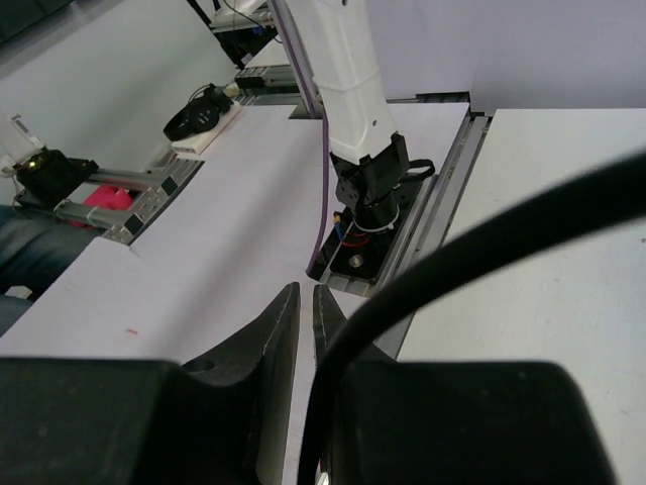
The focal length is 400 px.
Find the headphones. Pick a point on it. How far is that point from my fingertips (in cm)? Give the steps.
Where the fingertips would meet: at (306, 292), depth ≈ 14.9 cm
Headphones: at (198, 116), depth ≈ 85.1 cm
Forward = object depth - fingertip depth = 85.1 - 14.9 = 70.2 cm
Right of the fingertips ≈ -26.4 cm
Down from the fingertips ≈ -30.1 cm
Distance = sqrt(forward^2 + right^2 + down^2) = sqrt(70.2^2 + (-26.4)^2 + (-30.1)^2) = 80.8 cm
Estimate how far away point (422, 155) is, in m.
0.64
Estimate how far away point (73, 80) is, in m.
2.06
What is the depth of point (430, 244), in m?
0.53
